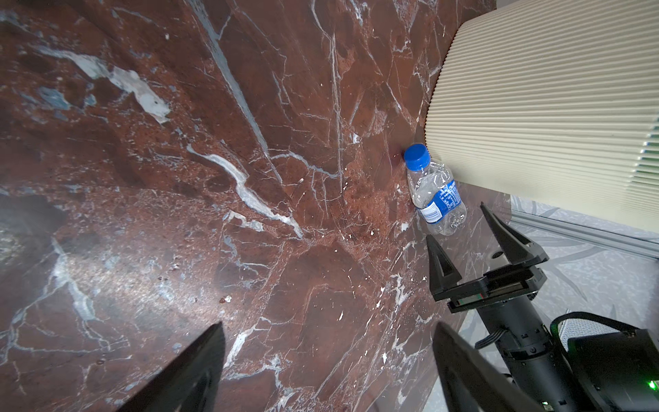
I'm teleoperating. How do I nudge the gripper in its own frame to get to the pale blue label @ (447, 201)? Right by 176 millimeters, down by 57 millimeters, forward by 239 millimeters
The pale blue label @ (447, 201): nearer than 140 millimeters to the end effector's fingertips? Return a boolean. False
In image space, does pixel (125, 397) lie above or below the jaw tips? Below
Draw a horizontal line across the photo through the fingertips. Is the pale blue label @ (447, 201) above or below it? Above
